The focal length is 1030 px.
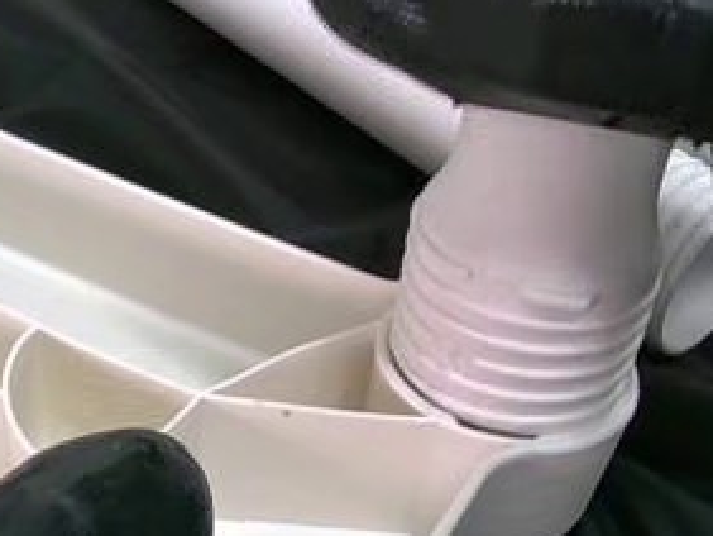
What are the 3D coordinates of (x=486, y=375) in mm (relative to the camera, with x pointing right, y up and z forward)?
(26, -21, 199)

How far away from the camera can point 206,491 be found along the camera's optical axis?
10.1cm

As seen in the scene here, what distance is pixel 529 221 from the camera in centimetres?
18.7

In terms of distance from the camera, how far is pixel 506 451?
194mm

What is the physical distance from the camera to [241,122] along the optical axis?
0.348 metres

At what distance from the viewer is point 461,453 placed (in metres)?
0.195

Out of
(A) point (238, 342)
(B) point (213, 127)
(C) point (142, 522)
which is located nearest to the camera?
(C) point (142, 522)

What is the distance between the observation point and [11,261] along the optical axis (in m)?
0.268

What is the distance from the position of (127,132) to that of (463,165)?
6.34 inches

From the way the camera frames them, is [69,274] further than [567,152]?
Yes

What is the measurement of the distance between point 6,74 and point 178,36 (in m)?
0.072

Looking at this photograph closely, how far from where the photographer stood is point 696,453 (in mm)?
234

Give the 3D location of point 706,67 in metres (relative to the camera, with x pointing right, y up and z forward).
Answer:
(0.049, 0.028, 0.143)

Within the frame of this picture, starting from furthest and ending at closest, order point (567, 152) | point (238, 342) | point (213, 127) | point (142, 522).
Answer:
point (213, 127), point (238, 342), point (567, 152), point (142, 522)

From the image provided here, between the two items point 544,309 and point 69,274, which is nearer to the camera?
point 544,309

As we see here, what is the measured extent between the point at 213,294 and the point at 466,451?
0.084 metres

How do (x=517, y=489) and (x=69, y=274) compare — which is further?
(x=69, y=274)

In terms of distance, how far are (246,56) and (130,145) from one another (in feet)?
0.287

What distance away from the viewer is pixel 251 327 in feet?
0.812

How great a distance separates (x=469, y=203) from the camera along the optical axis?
19.4 cm

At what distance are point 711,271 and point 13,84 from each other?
0.732 feet

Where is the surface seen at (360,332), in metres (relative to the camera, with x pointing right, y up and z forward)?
(0.001, -0.014, 0.220)

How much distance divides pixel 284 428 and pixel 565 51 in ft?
0.280
